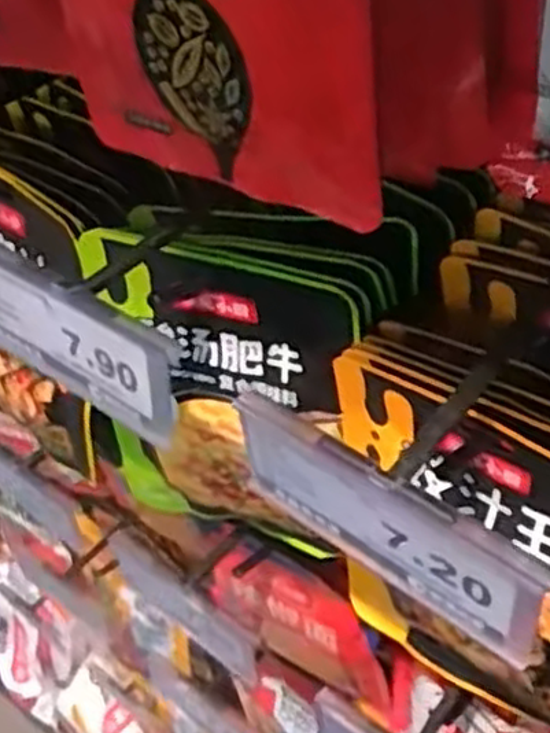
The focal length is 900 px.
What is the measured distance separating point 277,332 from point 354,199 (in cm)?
11.2

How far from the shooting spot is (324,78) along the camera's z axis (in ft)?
0.798

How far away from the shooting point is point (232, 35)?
0.255 m

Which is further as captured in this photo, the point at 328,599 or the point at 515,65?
the point at 328,599

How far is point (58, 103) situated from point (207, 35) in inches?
9.71

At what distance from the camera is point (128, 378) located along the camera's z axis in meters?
0.308

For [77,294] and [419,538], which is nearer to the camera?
[419,538]

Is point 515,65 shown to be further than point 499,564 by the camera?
Yes

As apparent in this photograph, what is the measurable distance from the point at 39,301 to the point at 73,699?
1.185 meters

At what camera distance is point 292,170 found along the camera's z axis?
0.275m

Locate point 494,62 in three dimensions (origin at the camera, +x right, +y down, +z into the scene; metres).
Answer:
(0.068, -0.094, 0.266)

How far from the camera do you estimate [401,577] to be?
26.8 cm

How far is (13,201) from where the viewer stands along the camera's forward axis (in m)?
0.440

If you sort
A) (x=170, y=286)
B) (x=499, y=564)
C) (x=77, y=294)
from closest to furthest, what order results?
(x=499, y=564)
(x=77, y=294)
(x=170, y=286)

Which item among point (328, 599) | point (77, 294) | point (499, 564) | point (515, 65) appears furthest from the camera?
point (328, 599)

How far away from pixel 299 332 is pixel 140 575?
0.202 meters

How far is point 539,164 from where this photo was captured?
28.6cm

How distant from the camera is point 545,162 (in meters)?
0.286

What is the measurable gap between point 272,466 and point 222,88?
116mm

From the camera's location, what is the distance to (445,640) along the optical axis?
15.64 inches

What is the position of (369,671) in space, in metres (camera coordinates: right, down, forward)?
(0.061, 0.192, 0.593)

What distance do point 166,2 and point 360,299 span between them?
0.461 feet

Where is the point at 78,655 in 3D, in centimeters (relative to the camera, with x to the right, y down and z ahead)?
(-27.6, 40.7, 137.5)
